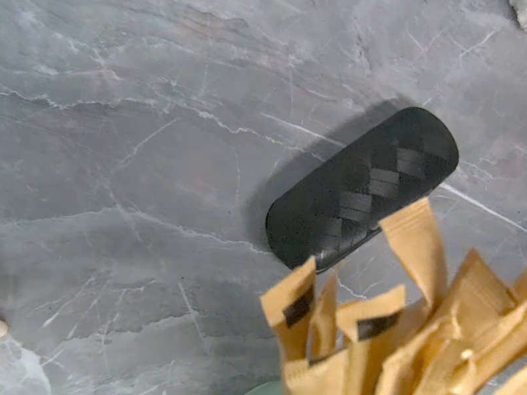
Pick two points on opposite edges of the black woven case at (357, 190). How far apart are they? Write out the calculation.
Actual size ≈ 15.8 cm
Opposite edges: (274, 255), (444, 125)
Size in pixels = sqrt((444 - 274)^2 + (255 - 125)^2) = 214 px
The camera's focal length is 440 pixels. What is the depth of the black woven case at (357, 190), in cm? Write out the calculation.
Distance from the camera = focal length * actual size / size in pixels = 440 * 15.8 / 214 = 32.5 cm
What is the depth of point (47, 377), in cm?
27.1
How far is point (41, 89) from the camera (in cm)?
31.8
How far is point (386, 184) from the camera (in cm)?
30.4
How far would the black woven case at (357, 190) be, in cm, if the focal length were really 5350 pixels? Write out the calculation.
Distance from the camera = focal length * actual size / size in pixels = 5350 * 15.8 / 214 = 395.0 cm
